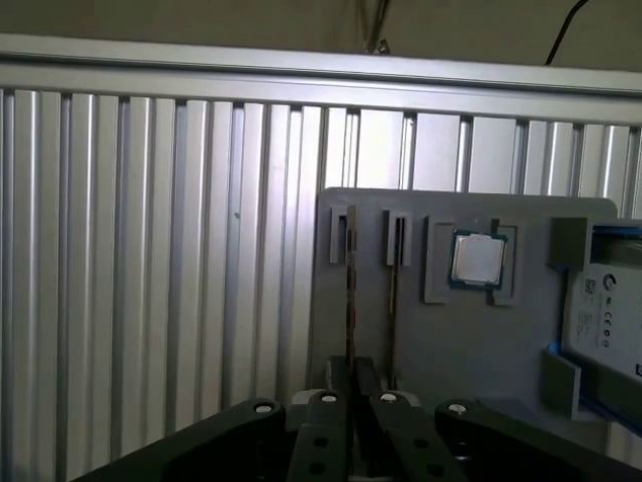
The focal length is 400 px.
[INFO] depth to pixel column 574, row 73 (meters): 0.27
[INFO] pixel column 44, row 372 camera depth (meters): 0.28
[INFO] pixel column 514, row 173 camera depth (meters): 0.28
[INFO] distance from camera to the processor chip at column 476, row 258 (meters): 0.26
